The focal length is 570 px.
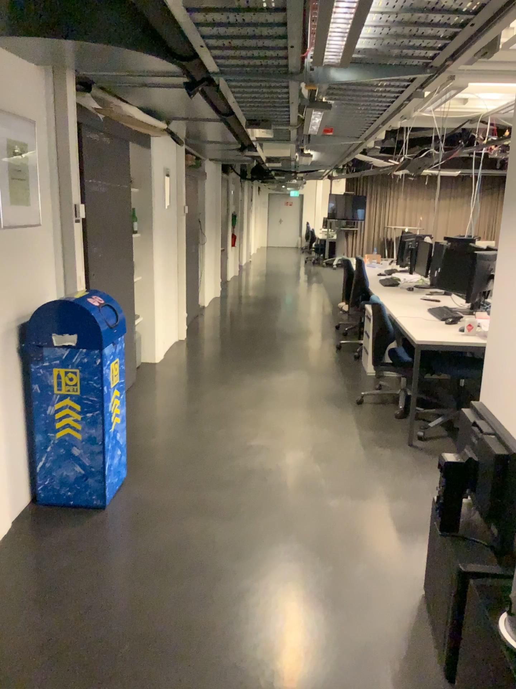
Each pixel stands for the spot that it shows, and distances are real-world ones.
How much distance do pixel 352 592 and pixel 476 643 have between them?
81cm

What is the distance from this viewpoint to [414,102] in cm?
324

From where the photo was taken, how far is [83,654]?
1983mm

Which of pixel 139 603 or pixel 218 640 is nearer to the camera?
pixel 218 640

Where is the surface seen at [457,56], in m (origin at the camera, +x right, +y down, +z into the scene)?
(0.79, -1.11, 2.27)

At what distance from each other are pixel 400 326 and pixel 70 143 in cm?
249

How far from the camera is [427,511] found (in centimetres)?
298

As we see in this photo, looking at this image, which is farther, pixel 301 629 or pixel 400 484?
pixel 400 484

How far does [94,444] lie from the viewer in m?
2.89

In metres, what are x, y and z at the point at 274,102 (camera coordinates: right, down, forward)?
(0.10, -1.32, 3.23)

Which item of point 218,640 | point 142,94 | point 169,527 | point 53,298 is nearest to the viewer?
point 218,640

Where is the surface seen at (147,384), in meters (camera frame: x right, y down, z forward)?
(-0.94, 0.41, 4.95)

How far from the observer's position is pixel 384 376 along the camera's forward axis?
16.2 ft

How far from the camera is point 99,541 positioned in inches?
104

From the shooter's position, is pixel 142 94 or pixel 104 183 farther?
pixel 104 183

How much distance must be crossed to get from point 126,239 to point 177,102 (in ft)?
3.50

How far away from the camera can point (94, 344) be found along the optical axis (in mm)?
2809

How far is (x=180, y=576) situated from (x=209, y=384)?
2.63 metres

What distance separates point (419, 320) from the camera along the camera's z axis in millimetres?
4266

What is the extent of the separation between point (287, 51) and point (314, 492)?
2.19 meters

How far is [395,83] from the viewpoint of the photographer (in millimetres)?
2775

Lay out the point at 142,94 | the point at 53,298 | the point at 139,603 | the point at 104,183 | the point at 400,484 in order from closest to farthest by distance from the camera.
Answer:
the point at 139,603, the point at 53,298, the point at 400,484, the point at 142,94, the point at 104,183

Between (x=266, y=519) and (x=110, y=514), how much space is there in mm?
786
